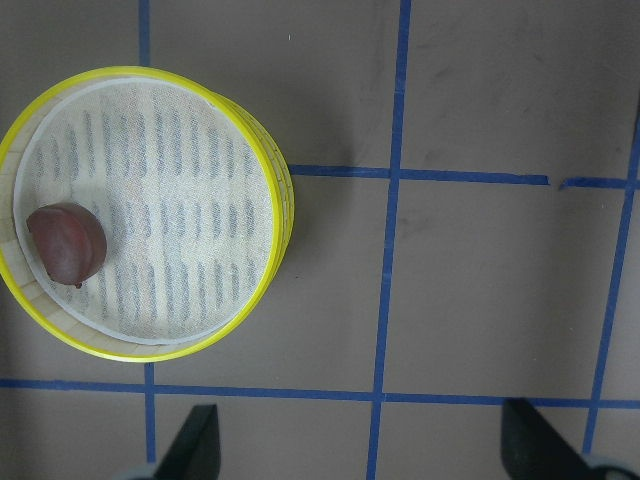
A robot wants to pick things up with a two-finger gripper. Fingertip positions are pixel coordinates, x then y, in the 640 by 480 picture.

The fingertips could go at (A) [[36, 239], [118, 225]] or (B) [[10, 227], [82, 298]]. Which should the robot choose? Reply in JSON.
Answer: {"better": "A", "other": "slips"}

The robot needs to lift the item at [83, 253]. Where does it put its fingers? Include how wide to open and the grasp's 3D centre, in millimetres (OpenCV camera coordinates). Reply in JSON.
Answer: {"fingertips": [[51, 187], [102, 291]], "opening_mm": 90, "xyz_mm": [-197, 3, 365]}

